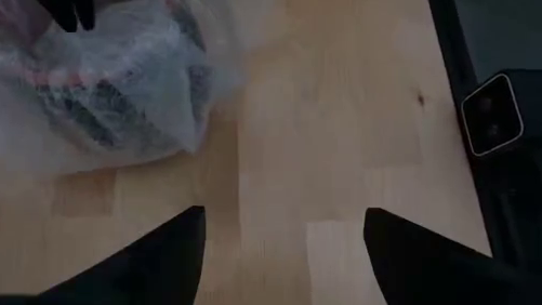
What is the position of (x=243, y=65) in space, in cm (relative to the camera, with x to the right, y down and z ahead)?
(-2.1, -6.7, 27.1)

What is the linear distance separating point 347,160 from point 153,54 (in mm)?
149

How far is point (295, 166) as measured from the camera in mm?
244

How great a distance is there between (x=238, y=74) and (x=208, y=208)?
10.5 centimetres

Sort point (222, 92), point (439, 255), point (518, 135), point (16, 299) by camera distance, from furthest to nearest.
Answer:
point (222, 92)
point (518, 135)
point (439, 255)
point (16, 299)

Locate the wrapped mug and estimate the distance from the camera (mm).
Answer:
(97, 71), 148 mm

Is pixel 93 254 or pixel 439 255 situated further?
pixel 93 254

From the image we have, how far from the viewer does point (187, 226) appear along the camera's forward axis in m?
0.087

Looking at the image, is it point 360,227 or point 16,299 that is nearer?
point 16,299

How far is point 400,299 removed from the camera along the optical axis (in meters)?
0.087

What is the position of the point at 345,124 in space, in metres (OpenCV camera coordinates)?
(0.053, -0.020, 0.256)

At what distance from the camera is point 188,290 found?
0.285 ft

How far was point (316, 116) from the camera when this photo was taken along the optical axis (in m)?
0.258

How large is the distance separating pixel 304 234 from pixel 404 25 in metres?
0.187

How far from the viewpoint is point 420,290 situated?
0.079 metres

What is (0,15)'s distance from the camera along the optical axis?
6.09 inches

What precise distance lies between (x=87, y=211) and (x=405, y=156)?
0.725 feet

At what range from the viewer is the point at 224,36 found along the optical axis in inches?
11.00
